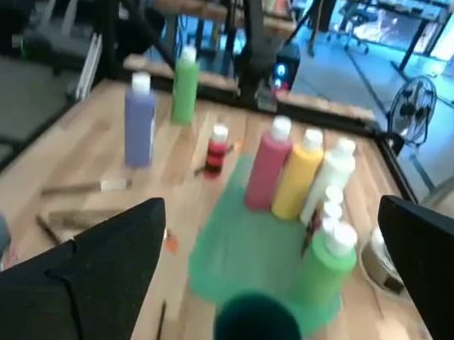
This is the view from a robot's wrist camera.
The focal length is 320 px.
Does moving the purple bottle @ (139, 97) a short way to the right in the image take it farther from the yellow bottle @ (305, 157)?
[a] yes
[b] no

[b]

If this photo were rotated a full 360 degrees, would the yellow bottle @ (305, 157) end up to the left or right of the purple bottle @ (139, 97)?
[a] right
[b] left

[a]

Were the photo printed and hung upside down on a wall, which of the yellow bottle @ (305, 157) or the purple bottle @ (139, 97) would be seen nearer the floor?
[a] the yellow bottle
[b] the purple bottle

[b]

